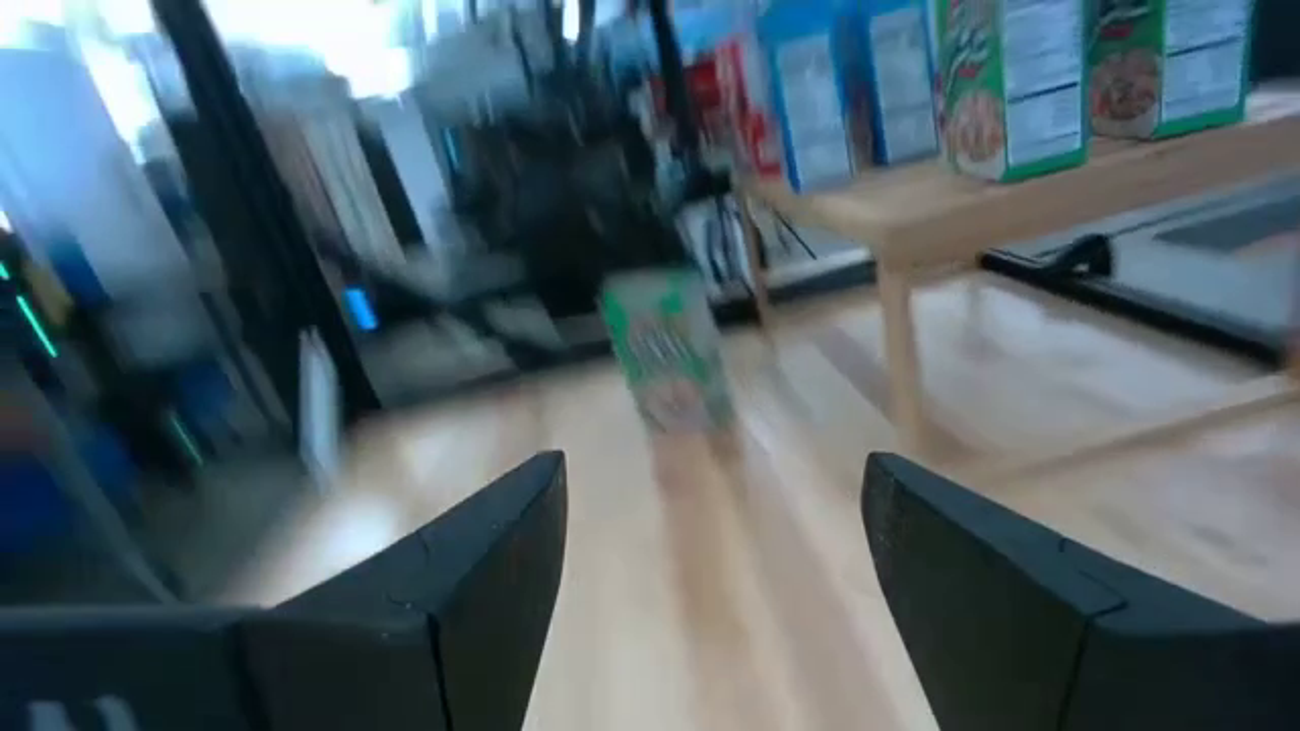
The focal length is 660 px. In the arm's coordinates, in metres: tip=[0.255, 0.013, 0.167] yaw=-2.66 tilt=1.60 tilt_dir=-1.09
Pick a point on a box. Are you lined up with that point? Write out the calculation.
Box: at (671, 354)
Where the gripper would land if it went straight down: below the image
Gap right in the image ≈ -0.030 m
Gap up in the image ≈ 0.418 m
Image right, in the arm's axes = (cos(yaw), sin(yaw)) = (cos(-2.66), sin(-2.66)) = (-0.886, -0.463)
Image up, in the arm's axes = (-sin(yaw), cos(yaw)) = (0.463, -0.886)
Move = gap right × image right + gap up × image up = -0.030 × (-0.886, -0.463) + 0.418 × (0.463, -0.886) = (0.220, -0.356) m
Target = tip + move = (0.255, 0.013) + (0.220, -0.356) = (0.475, -0.343) m
Distance to move = √(0.220² + (-0.356)²) = 0.418 m
Lined up (within 0.02 m)? 0.418 ≥ 0.02, so no
